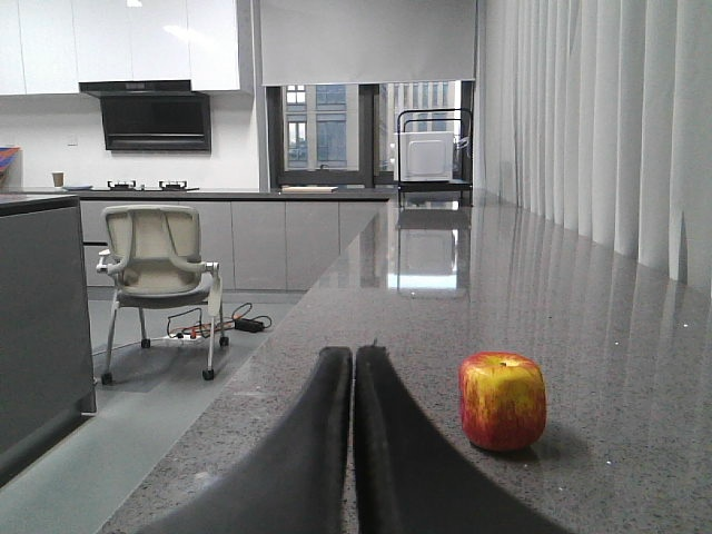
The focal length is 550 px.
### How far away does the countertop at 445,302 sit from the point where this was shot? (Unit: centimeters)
86.6 centimeters.

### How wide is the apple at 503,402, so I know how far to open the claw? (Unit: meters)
0.062 meters.

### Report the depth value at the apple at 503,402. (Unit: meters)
0.395 meters.

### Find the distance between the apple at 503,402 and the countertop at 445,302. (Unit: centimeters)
47.4 centimeters.

